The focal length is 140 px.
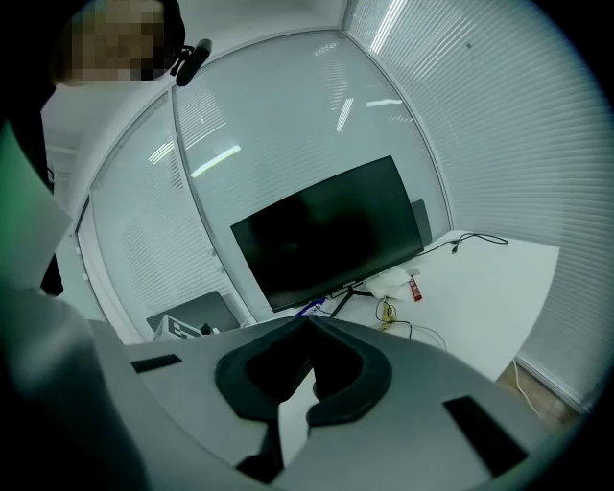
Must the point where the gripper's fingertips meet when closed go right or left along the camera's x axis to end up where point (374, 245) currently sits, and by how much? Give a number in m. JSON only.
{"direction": "right", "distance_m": 0.231}

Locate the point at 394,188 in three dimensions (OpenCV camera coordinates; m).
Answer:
(0.293, -0.190, 0.427)

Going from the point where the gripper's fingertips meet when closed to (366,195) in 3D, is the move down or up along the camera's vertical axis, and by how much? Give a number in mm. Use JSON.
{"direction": "up", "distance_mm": 214}

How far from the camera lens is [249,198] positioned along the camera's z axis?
61.1 cm

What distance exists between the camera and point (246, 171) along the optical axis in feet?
1.934

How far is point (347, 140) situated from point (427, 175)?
1.572 feet

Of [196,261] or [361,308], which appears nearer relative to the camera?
[361,308]

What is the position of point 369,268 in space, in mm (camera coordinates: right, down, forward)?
(214, 84, 474)

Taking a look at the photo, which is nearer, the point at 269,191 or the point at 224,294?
the point at 269,191

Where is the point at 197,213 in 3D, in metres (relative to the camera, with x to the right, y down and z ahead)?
(-0.537, -0.152, 0.592)

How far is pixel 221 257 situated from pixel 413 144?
3.839ft

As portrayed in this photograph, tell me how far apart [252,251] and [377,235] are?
43.1 cm

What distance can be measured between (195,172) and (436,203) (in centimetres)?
130.1

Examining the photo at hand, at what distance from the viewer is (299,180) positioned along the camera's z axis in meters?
0.607

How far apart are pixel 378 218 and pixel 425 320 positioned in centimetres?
34.4

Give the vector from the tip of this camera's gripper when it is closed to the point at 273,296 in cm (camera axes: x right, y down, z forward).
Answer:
(-12.0, 14.1, 40.6)

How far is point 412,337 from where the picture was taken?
29.2 cm

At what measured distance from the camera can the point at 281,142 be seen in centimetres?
57.4

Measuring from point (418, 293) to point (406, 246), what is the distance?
0.552 feet

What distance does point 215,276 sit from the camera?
0.649 meters

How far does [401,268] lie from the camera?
0.517 meters

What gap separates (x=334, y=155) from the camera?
1.943 ft

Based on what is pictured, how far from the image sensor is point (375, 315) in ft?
1.415

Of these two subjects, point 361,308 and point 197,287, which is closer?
point 361,308

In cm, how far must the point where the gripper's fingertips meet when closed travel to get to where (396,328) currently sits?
40.1
